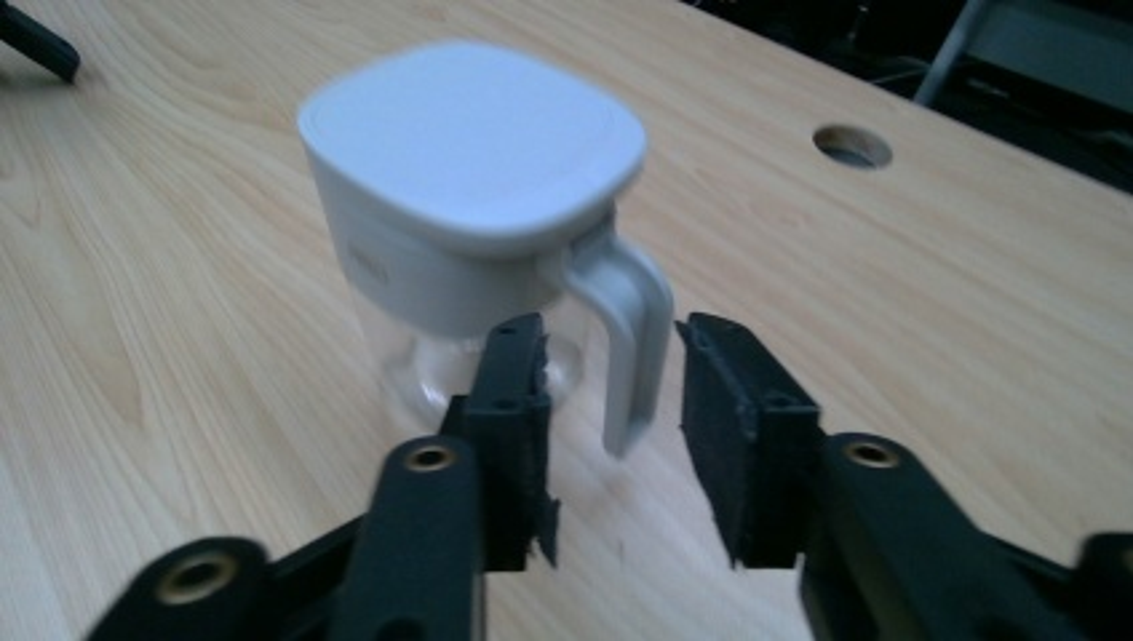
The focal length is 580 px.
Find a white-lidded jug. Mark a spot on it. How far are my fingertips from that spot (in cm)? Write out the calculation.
Where the fingertips would meet: at (611, 354), depth: about 11.2 cm
White-lidded jug: at (476, 153), depth: about 15.0 cm
Forward = object depth - fingertip depth = 15.0 - 11.2 = 3.8 cm
Right of the fingertips: about -3.2 cm
Down from the fingertips: about -5.0 cm
Straight-line distance = sqrt(forward^2 + right^2 + down^2) = sqrt(3.8^2 + (-3.2)^2 + (-5.0)^2) = 7.0 cm
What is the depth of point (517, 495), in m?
0.074
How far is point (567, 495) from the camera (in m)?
0.209
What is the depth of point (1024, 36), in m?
1.332
